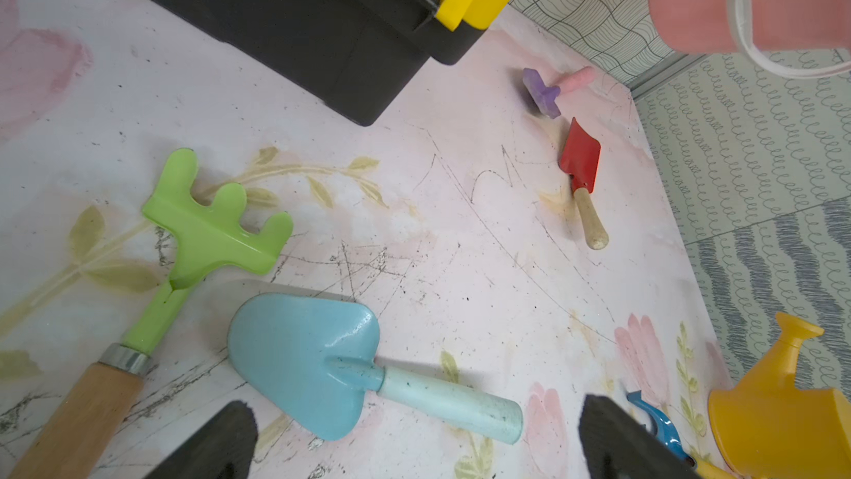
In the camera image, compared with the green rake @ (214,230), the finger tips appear lower.
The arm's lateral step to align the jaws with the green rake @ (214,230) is 12cm left.
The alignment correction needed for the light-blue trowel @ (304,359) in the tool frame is 7cm left and 7cm down.
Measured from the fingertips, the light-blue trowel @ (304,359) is 13cm away.
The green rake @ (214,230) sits 20cm from the camera.
